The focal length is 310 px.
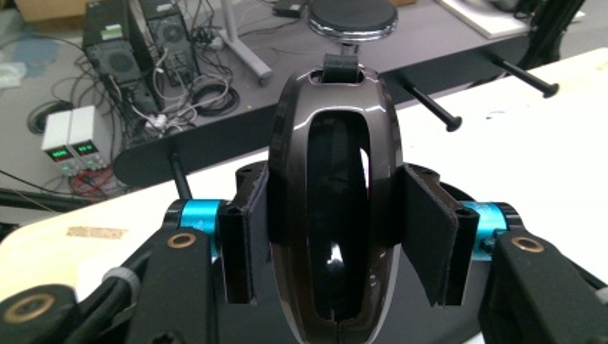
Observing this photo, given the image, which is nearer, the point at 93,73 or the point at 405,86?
the point at 405,86

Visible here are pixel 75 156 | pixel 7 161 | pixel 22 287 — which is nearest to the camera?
pixel 22 287

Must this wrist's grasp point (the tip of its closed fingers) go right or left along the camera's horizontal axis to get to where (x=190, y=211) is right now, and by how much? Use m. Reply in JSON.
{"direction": "left", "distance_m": 0.038}

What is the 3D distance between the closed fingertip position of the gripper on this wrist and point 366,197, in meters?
0.029

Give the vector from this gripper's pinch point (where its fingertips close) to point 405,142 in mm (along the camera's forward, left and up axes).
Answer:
(316, -130, 48)

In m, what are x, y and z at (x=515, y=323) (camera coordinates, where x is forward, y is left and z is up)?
(0.061, -0.041, -0.030)

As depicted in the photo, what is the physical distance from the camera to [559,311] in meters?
0.048

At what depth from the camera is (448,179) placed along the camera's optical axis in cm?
36.4

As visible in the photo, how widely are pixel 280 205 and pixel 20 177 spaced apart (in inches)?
67.57

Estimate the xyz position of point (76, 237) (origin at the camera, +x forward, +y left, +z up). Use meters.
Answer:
(0.341, 0.251, -0.072)

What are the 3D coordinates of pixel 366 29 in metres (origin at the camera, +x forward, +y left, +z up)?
(1.008, -0.202, 0.465)

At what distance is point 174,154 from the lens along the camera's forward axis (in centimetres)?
14.3

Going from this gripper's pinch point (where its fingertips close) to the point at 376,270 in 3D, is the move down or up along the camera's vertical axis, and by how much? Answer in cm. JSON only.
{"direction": "down", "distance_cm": 2.0}

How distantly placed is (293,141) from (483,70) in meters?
0.173

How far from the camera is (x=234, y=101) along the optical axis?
1.493 meters

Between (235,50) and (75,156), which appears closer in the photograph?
(75,156)

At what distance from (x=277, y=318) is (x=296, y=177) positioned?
226 mm

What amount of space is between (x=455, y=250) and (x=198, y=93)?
159.7 centimetres

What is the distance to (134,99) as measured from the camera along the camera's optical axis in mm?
1331

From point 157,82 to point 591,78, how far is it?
1.496 metres

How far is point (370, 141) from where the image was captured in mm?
84

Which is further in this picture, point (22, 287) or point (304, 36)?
point (304, 36)

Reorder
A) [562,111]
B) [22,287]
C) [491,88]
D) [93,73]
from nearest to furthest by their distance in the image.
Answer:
1. [22,287]
2. [562,111]
3. [491,88]
4. [93,73]

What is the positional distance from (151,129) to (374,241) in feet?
4.921

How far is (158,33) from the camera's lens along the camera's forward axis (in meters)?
1.332

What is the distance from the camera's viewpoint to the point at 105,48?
1.144m

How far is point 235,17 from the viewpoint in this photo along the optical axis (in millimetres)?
2036
